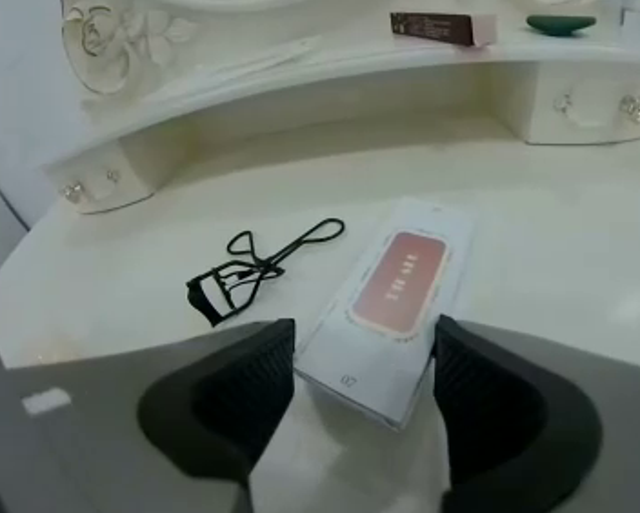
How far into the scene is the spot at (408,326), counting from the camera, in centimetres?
10.7 centimetres
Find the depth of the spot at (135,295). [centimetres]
19.5 centimetres
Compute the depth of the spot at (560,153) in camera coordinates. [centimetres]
15.9 centimetres
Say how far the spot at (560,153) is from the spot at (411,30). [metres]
0.164 metres
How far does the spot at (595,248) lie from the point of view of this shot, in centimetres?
10.9 centimetres
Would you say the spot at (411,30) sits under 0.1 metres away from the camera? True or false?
false
